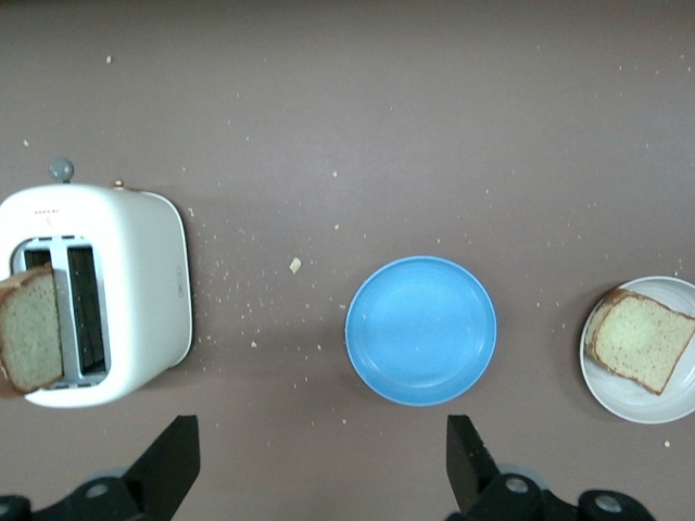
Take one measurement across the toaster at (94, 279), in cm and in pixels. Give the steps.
True size ≈ 21.3 cm
Edge pixels: (86, 184), (106, 401)
Size in the image = sqrt((106 - 86)^2 + (401 - 184)^2) = 218 px
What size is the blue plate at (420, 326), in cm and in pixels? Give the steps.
True size ≈ 19.7 cm
Edge pixels: (345, 331), (495, 331)
Size in the image = 495 - 345 = 150 px
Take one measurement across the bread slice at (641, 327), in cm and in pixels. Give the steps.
True size ≈ 10.7 cm
Edge pixels: (617, 375), (655, 300)
Size in the image = sqrt((655 - 617)^2 + (375 - 300)^2) = 84 px
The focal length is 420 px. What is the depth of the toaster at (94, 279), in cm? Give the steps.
Distance = focal length * true size / size in the image = 420 * 21.3 / 218 = 41.0 cm
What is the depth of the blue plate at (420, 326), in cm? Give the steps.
Distance = focal length * true size / size in the image = 420 * 19.7 / 150 = 55.2 cm
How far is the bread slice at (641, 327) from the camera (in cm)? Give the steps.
Distance = focal length * true size / size in the image = 420 * 10.7 / 84 = 53.5 cm
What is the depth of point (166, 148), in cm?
55.0
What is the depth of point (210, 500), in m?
0.587
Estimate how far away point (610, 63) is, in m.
0.545
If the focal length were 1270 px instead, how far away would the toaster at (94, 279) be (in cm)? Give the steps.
Distance = focal length * true size / size in the image = 1270 * 21.3 / 218 = 124.1 cm
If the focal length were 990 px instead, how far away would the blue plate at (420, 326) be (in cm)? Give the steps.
Distance = focal length * true size / size in the image = 990 * 19.7 / 150 = 130.0 cm
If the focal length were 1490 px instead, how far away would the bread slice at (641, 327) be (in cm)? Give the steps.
Distance = focal length * true size / size in the image = 1490 * 10.7 / 84 = 189.8 cm
